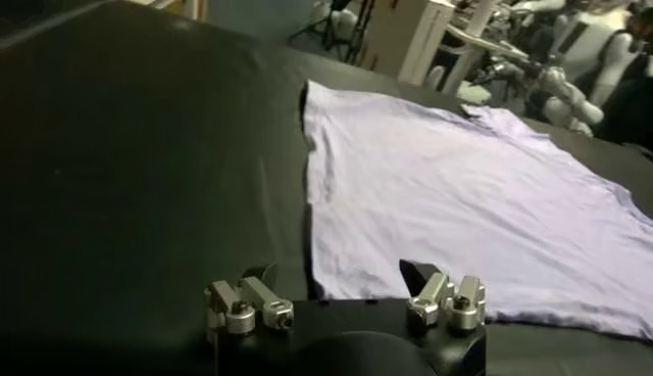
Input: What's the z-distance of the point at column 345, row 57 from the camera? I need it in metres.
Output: Approx. 3.343 m.
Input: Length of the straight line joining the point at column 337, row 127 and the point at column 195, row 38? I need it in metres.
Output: Approx. 0.304 m.
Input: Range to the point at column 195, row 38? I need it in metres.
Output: Approx. 0.556 m.
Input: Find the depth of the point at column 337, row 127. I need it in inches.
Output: Approx. 18.0 in.
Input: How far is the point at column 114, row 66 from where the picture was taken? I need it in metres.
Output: Approx. 0.420 m.
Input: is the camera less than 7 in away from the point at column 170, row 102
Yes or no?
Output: No.
